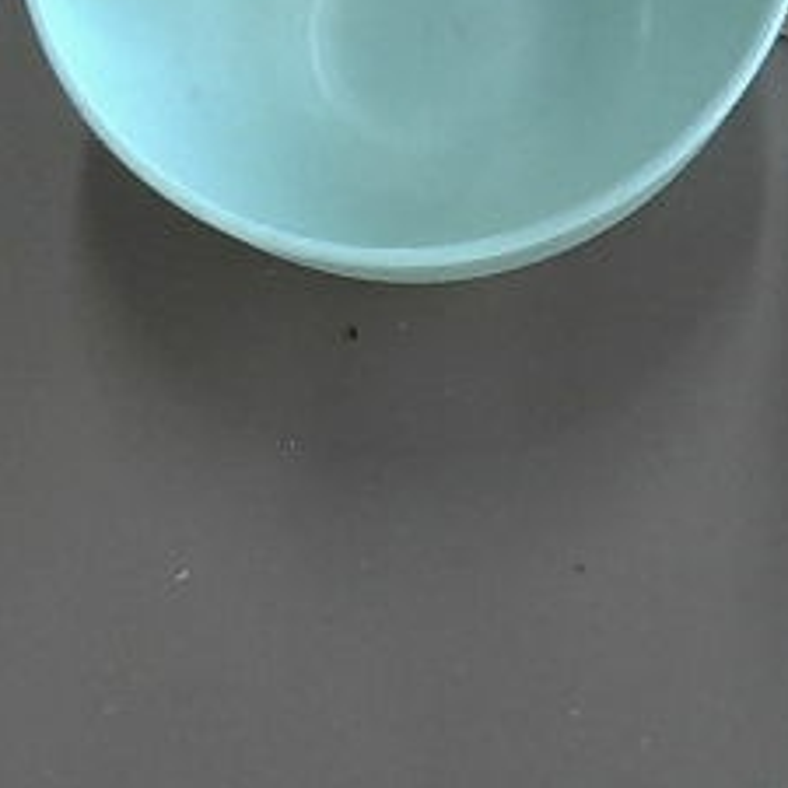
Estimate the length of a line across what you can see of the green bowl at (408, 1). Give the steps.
True size ≈ 12.3 cm
Opposite edges: (36, 36), (779, 36)
Size in pixels = 779 − 36 = 743 px
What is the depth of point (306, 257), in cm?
26.3
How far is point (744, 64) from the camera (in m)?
0.267
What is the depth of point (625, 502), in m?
0.313
